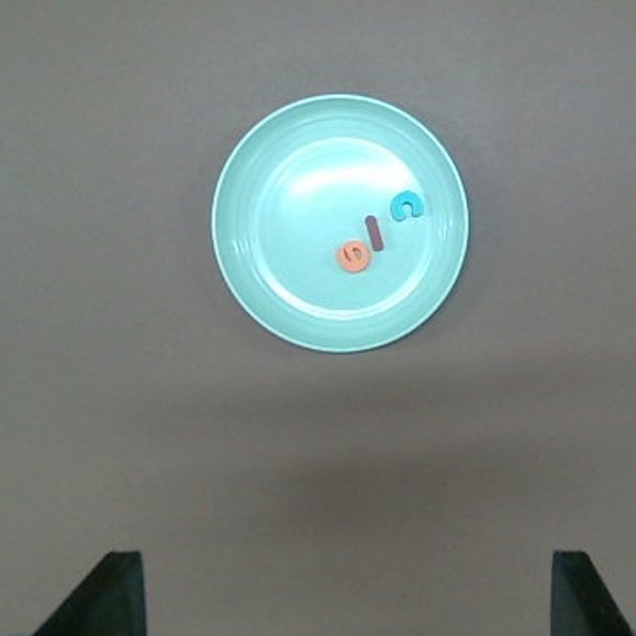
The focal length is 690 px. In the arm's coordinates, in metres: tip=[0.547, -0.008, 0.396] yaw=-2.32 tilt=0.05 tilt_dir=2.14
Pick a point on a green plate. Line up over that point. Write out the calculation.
Green plate: at (330, 163)
Spot straight below the gripper: (387, 318)
Gap right in the picture: about -0.042 m
Gap up in the picture: about 0.123 m
Picture right, in the arm's axes = (cos(yaw), sin(yaw)) = (cos(-2.32), sin(-2.32)) = (-0.681, -0.732)
Picture up, in the arm's axes = (-sin(yaw), cos(yaw)) = (0.732, -0.681)
Move = gap right * picture right + gap up * picture up = -0.042 * (-0.681, -0.732) + 0.123 * (0.732, -0.681) = (0.119, -0.053) m
New position = tip + move = (0.547, -0.008) + (0.119, -0.053) = (0.666, -0.061) m
Distance to move = sqrt(0.119^2 + (-0.053)^2) = 0.130 m
Lined up to begin with (within 0.02 m)? 0.130 >= 0.02, so no
